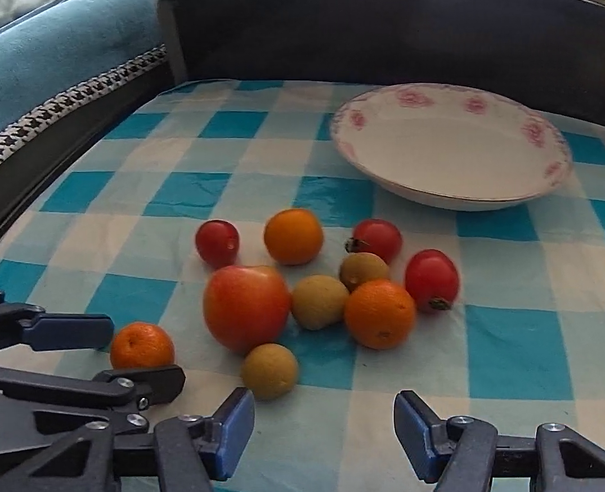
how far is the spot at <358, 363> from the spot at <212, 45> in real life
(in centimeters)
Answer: 41.6 cm
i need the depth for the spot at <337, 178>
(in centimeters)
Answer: 31.0 cm
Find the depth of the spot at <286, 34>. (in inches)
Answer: 16.4 in
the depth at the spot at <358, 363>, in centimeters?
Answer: 19.6 cm
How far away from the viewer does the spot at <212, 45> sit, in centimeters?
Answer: 45.3 cm
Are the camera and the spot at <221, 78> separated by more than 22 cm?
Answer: yes
